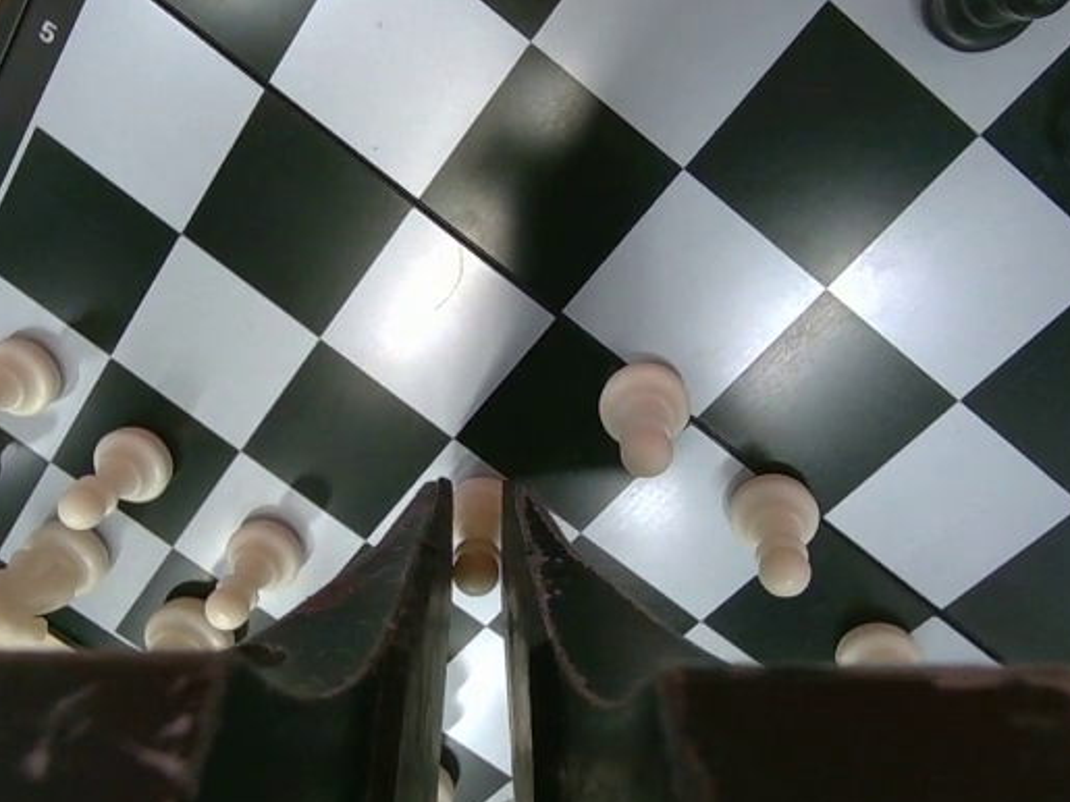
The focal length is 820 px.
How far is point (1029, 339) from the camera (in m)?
0.13
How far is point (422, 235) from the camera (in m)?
0.14
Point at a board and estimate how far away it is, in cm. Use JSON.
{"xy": [339, 173], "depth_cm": 14.0}
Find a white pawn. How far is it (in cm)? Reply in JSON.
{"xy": [131, 462], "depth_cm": 16.1}
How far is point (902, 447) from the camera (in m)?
0.14
